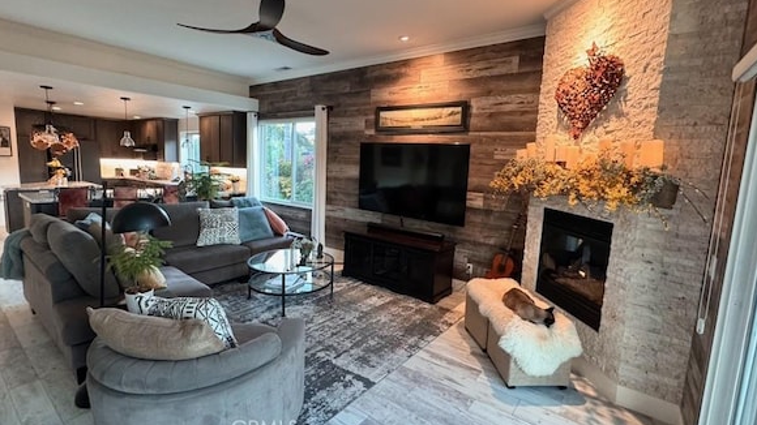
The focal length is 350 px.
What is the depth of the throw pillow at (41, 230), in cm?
279.5
